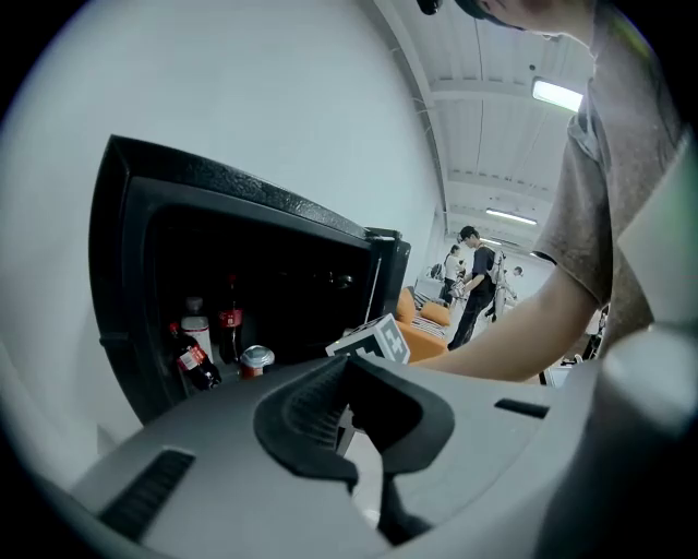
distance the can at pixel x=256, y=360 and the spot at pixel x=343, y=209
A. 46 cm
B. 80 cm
B
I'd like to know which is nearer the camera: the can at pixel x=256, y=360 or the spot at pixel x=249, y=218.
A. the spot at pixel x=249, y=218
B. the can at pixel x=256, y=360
A
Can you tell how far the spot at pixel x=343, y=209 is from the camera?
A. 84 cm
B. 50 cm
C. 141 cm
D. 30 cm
A
